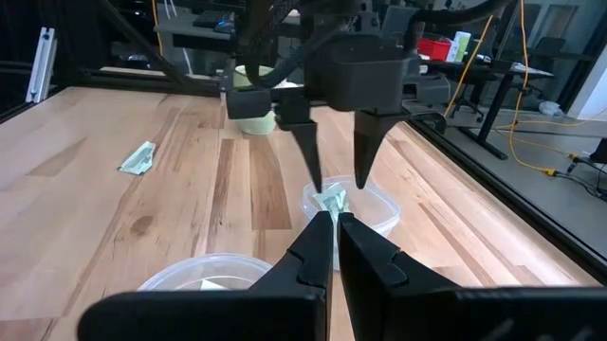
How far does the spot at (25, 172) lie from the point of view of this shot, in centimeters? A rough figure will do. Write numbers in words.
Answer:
Thirty-five centimetres
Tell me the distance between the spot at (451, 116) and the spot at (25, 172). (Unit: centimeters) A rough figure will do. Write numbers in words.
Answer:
Three hundred ninety-five centimetres
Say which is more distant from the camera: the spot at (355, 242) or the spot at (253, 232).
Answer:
The spot at (253, 232)
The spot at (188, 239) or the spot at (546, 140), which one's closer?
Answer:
The spot at (188, 239)
